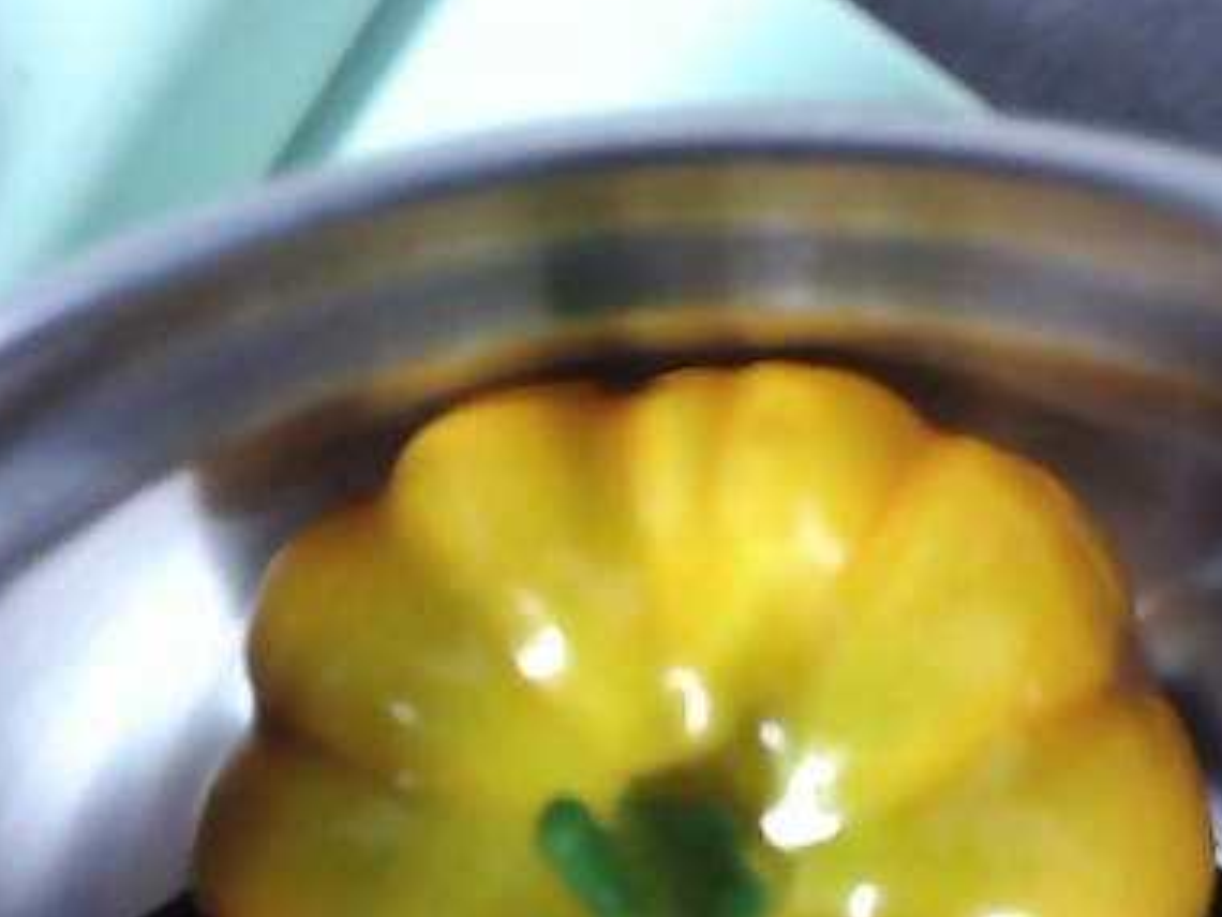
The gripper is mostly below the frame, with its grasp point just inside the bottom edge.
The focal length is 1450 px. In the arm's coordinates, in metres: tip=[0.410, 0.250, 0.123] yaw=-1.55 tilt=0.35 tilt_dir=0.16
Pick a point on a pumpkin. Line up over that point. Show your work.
Pumpkin: at (699, 857)
Going straight down, the gripper lands at: (719, 906)
Error right in the image: about 0.000 m
Error up in the image: about 0.013 m
Image right, in the arm's axes = (cos(yaw), sin(yaw)) = (cos(-1.55), sin(-1.55)) = (0.021, -1.000)
Image up, in the arm's axes = (-sin(yaw), cos(yaw)) = (1.000, 0.021)
Move = error right * image right + error up * image up = 0.000 * (0.021, -1.000) + 0.013 * (1.000, 0.021) = (0.013, 0.000) m
Target = tip + move = (0.410, 0.250) + (0.013, 0.000) = (0.423, 0.250) m
Length of the move = sqrt(0.013^2 + 0.000^2) = 0.013 m
Lined up before moving (within 0.02 m)? 0.013 < 0.02, so yes
